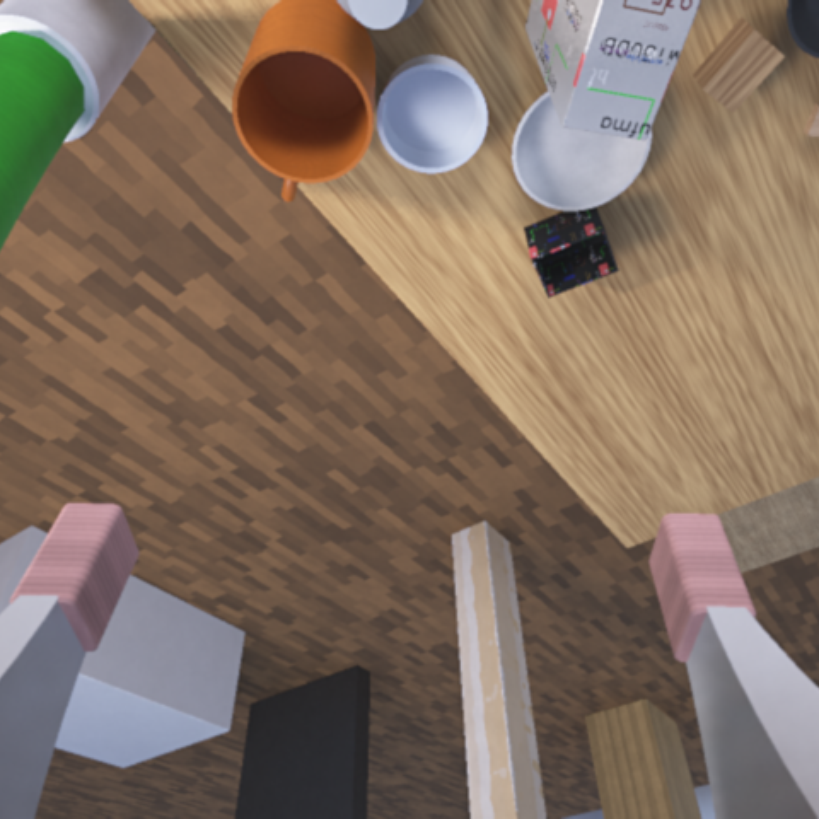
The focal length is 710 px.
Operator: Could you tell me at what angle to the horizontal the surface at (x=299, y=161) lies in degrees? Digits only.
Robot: 90
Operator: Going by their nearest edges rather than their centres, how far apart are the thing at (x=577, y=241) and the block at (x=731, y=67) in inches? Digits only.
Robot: 4.8
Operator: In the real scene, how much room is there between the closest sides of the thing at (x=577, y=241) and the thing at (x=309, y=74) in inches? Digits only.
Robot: 7.0
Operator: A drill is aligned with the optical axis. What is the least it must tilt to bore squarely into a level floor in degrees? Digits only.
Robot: 46
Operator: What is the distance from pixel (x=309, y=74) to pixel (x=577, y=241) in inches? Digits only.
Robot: 9.8
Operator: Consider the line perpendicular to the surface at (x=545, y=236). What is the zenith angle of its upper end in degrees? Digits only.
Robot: 90
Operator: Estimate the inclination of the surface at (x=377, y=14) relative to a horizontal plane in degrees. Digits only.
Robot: 0
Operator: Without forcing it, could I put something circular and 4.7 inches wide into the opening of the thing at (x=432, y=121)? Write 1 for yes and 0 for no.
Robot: 0
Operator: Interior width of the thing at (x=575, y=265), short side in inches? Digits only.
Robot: 1.7
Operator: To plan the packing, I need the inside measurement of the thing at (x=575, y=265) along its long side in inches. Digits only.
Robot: 2.4
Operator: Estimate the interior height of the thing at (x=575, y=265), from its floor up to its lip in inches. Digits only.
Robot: 1.9
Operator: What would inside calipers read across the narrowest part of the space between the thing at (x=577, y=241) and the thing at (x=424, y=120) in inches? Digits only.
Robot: 3.8
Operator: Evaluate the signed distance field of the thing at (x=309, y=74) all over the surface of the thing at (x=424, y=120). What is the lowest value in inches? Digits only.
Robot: 0.2
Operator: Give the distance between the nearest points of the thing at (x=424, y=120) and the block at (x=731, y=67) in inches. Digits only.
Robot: 6.4
